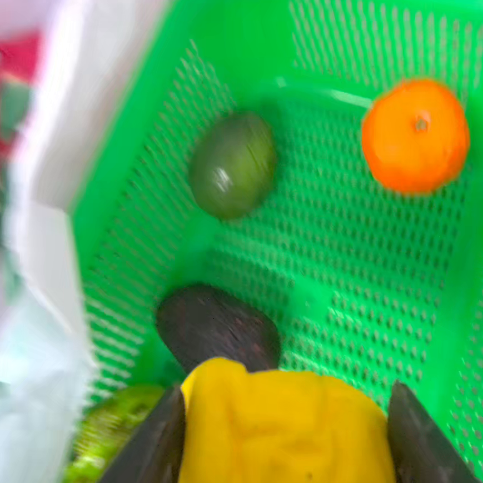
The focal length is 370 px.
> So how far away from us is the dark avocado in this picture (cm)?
22.1 cm
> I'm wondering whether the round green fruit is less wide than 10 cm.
Yes
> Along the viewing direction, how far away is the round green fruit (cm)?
24.2 cm
